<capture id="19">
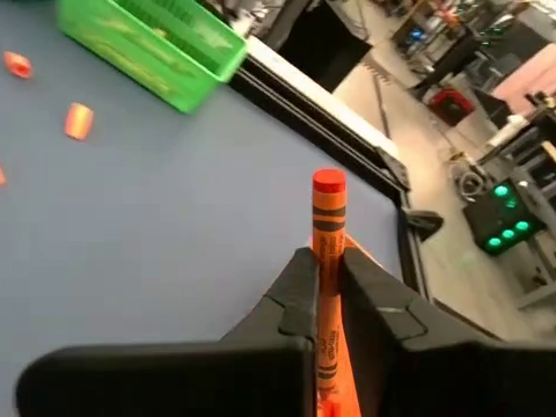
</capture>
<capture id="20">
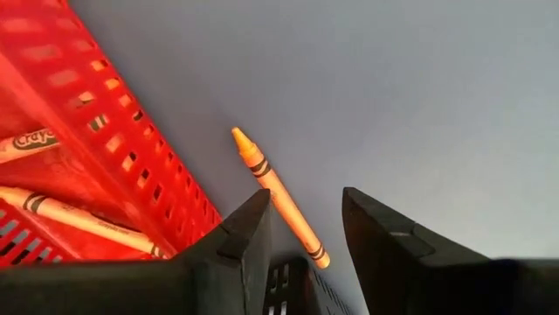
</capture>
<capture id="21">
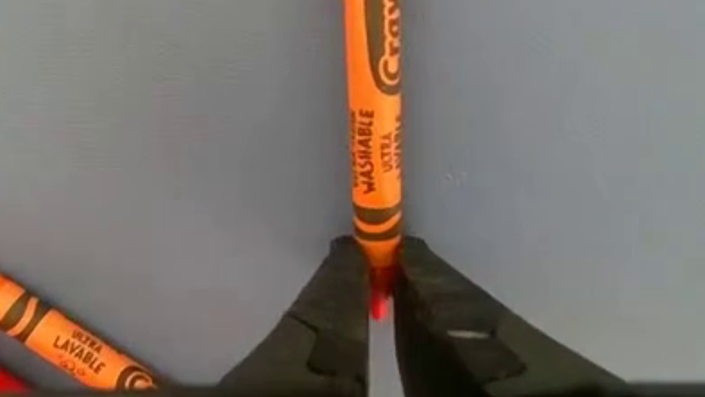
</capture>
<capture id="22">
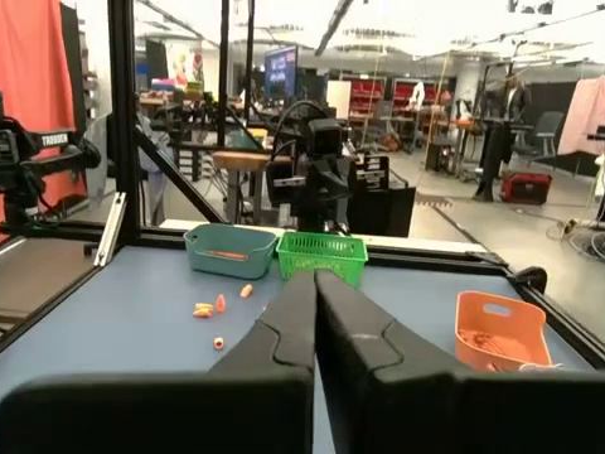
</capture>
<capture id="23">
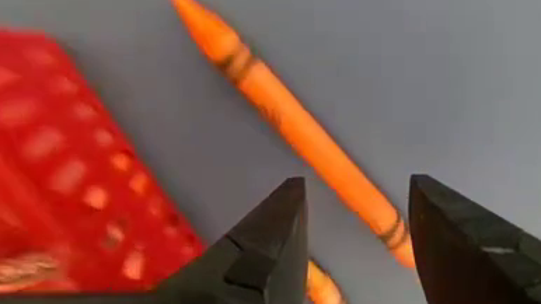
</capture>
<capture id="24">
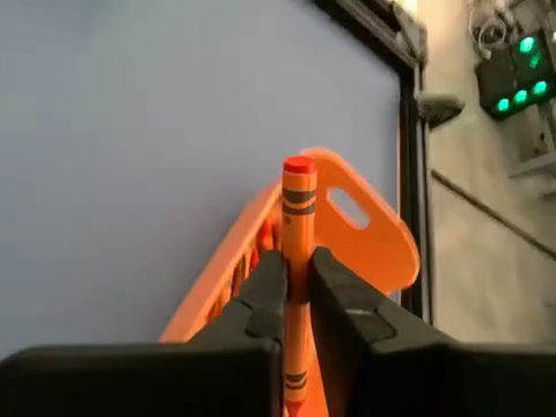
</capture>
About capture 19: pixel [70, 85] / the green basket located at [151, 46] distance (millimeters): 71
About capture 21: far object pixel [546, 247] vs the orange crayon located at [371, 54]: pixel [546, 247]
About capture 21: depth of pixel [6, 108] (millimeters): 101
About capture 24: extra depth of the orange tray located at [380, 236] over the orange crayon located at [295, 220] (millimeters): 144
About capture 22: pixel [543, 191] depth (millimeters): 4959
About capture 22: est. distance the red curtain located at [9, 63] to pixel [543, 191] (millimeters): 5348
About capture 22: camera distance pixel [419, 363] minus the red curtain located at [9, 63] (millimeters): -2508
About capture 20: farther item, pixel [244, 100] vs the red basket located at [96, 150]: pixel [244, 100]
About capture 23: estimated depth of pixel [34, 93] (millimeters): 91
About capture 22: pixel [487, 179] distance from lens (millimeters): 4963
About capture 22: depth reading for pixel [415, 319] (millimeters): 613
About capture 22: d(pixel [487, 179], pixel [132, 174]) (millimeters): 4899
